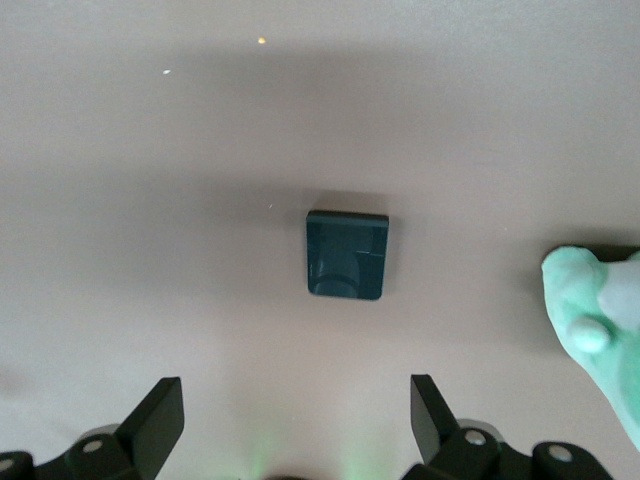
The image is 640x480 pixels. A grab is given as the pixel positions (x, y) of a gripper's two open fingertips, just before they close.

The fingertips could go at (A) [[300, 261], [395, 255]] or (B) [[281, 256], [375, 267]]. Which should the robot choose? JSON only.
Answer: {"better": "A", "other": "finger_hits_object"}

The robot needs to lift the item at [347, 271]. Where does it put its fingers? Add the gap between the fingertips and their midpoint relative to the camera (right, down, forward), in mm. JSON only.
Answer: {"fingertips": [[298, 251], [396, 259]], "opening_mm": 90, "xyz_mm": [22, 13, 353]}

